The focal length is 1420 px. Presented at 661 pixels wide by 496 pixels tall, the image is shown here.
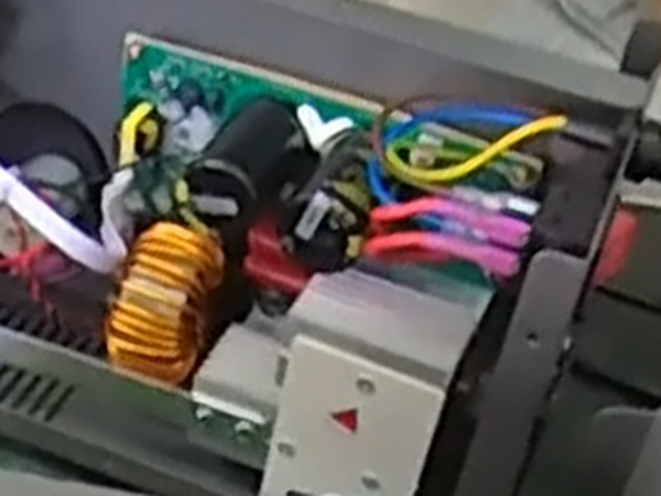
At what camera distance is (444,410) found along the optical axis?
46.0cm

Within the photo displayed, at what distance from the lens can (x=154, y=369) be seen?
516 mm

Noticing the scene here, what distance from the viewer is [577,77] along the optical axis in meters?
0.468

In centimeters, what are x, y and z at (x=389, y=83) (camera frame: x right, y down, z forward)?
(2.1, -5.9, 52.6)

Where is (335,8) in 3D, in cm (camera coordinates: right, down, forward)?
(0.1, -7.9, 48.1)

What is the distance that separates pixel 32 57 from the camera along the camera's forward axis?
539mm

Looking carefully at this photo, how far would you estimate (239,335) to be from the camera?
524 millimetres

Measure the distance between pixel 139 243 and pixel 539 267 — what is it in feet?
0.536

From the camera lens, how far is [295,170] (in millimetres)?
504

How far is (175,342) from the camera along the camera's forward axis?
1.673 feet

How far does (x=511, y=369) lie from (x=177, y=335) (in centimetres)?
13.3

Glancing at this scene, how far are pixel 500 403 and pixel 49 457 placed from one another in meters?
0.183

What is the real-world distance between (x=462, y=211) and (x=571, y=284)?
41 mm

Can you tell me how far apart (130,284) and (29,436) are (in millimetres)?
74

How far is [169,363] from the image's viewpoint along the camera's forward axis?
1.689ft

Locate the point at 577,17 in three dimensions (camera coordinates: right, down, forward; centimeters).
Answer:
(15.1, -14.1, 91.7)

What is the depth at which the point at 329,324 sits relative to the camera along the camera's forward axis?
471 mm
